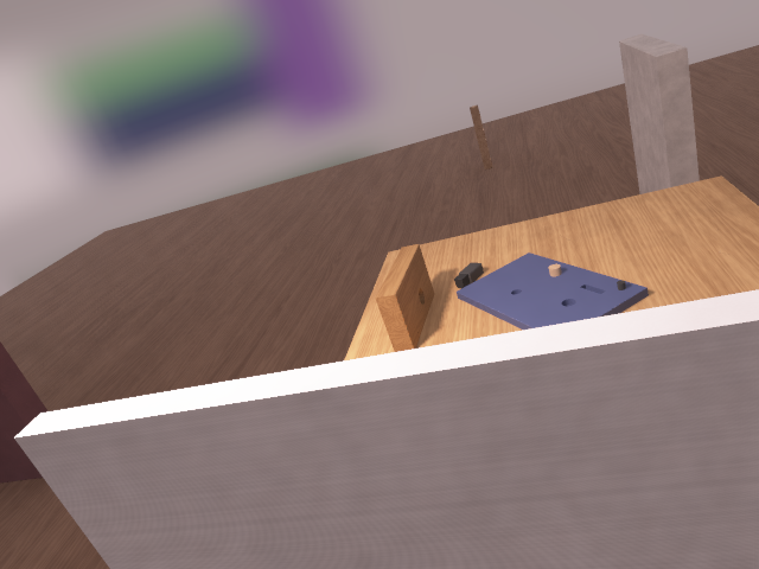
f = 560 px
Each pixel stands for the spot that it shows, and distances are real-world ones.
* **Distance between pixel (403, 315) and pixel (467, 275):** 16.5 cm
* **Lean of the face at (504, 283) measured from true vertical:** 90°
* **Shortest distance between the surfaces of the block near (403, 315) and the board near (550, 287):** 3.8 cm
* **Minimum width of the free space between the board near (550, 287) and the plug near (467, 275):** 1.3 cm
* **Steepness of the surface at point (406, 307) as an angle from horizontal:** 89°
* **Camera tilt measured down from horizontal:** 23°
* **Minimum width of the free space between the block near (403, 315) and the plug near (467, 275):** 3.2 cm
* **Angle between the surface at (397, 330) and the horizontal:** 90°
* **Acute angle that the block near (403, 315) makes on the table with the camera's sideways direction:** 75°
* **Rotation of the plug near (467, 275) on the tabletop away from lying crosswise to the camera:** 48°
